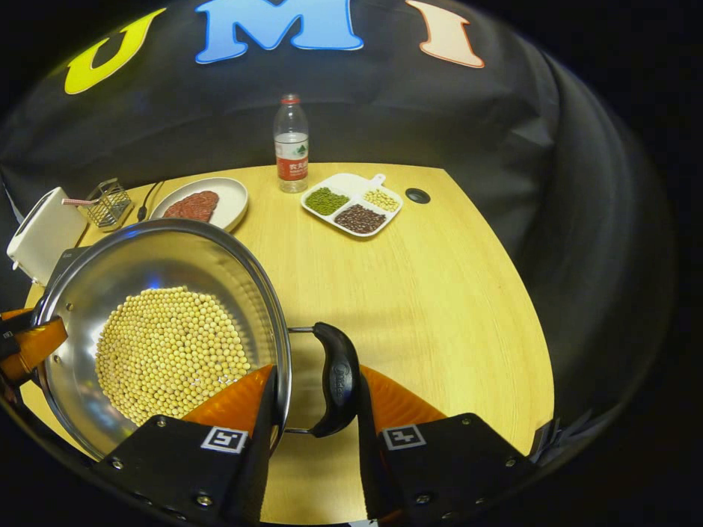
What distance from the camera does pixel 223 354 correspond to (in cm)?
17.6

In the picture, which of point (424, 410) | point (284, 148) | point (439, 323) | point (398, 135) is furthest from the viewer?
point (398, 135)

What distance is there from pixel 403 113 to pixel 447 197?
0.251 meters

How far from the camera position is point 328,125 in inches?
18.58

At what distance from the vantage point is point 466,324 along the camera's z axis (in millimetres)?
306

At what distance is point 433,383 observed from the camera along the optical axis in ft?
0.811

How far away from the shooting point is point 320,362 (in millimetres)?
258

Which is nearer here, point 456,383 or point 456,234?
point 456,383

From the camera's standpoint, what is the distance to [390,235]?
40.6 centimetres

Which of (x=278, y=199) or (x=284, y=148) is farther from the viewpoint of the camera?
(x=278, y=199)

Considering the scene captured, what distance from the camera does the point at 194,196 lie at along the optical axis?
0.384 m

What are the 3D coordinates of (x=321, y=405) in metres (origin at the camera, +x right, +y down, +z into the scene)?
(-0.026, 0.179, 0.223)

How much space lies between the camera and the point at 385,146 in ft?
1.776

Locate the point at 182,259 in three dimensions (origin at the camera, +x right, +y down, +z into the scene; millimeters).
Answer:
(-168, -7, 197)

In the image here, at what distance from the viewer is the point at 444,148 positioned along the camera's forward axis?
1.789ft

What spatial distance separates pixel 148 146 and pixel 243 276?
584mm

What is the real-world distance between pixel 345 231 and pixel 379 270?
0.332ft

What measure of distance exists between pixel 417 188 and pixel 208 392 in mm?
562

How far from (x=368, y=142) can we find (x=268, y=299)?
536 millimetres

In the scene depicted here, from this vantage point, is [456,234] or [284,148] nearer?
[284,148]

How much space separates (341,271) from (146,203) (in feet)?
1.704

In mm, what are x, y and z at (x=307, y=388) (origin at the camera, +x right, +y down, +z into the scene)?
(-44, 160, 235)

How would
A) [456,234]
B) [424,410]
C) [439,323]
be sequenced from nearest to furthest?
[424,410] < [439,323] < [456,234]
